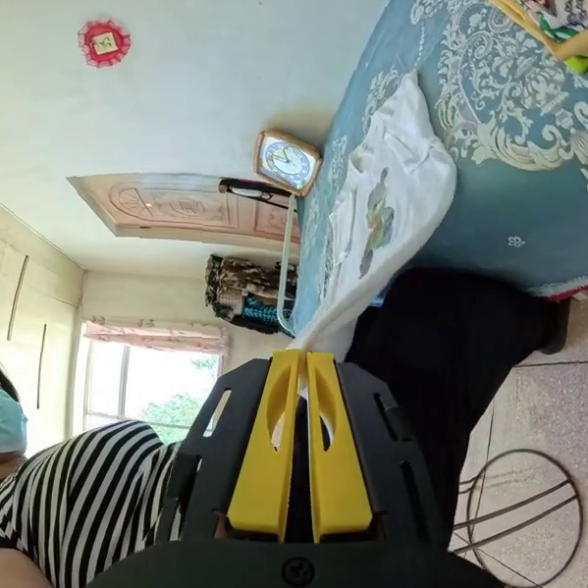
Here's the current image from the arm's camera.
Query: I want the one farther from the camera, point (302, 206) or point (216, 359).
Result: Point (216, 359).
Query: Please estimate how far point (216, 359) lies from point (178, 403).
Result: 2.9 feet.
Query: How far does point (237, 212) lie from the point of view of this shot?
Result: 8.3 feet.
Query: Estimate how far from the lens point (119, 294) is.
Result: 12.0 feet.
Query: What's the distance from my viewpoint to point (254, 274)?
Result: 10.1 feet.
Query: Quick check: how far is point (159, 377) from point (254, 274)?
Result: 7.0 feet.
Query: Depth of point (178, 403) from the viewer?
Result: 11.8 feet.
